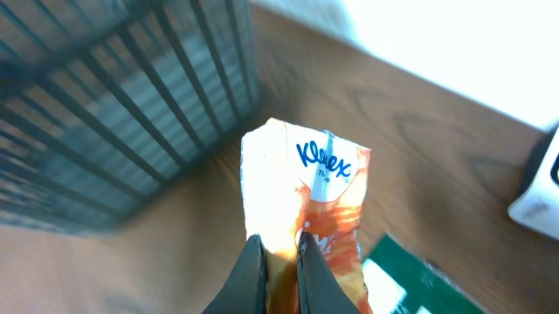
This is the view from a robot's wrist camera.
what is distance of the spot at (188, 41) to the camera 0.287 meters
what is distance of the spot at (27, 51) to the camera 0.200 meters
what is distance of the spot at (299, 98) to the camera 0.498 meters
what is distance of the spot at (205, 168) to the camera 0.453 meters
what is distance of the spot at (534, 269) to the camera 0.312 meters
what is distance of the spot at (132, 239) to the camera 0.412 meters
